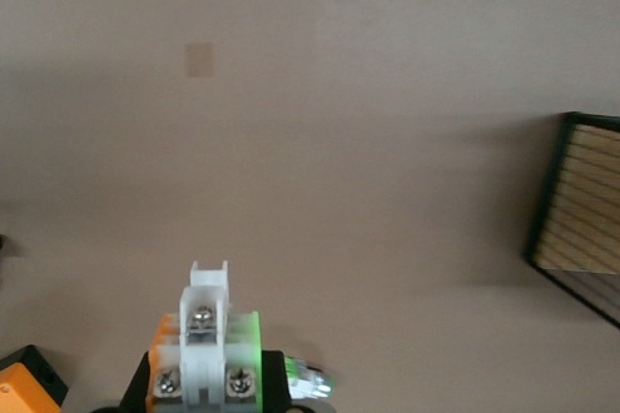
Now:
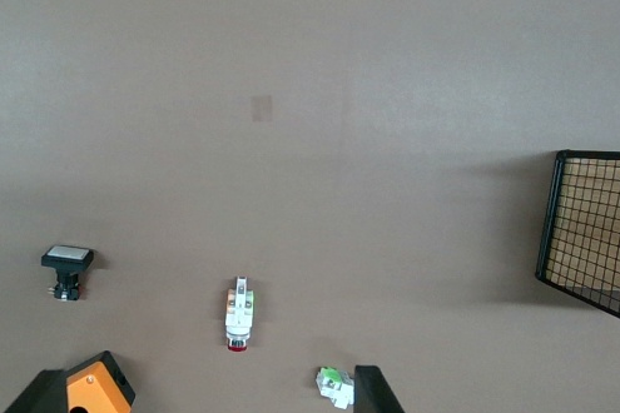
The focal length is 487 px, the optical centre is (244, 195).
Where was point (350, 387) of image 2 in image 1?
[306, 384]
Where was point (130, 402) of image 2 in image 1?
[61, 399]
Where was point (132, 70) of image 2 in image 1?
[27, 9]
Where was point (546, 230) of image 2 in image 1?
[540, 208]
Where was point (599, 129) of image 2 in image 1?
[616, 86]
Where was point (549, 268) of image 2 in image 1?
[540, 252]
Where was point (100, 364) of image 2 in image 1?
[20, 366]
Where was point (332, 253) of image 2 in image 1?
[289, 235]
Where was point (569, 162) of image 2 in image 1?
[574, 128]
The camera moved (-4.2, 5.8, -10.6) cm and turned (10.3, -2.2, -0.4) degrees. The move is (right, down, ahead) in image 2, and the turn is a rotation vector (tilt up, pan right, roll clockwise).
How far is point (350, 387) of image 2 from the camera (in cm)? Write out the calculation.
In image 1: (306, 384)
Lens distortion: small
With the camera's turn undone = (306, 384) rotated by (-10.3, 2.2, 0.4) degrees = (330, 496)
Parallax in y = 496 - 387 = 109 px
Pixels from centre = 496 - 195 = 301 px
Depth = (focal length * move down - pixels from centre * move ahead) / parallax = (487 * 5.8 - 301 * (-10.6)) / 109 = (2824.6 - (-3190.6)) / 109 = 6015.2 / 109 = 55.2 cm
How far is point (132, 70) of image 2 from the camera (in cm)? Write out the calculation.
In image 1: (27, 9)
Lens distortion: small
With the camera's turn undone = (27, 9) rotated by (-10.3, 2.2, 0.4) degrees = (60, 105)
Parallax in x = 60 - 132 = -72 px
Pixels from centre = 60 - 244 = -184 px
Depth = (focal length * move right - pixels from centre * move ahead) / parallax = (487 * (-4.2) - (-184) * (-10.6)) / (-72) = (-2045.4 - 1950.4) / (-72) = -3995.8 / (-72) = 55.5 cm
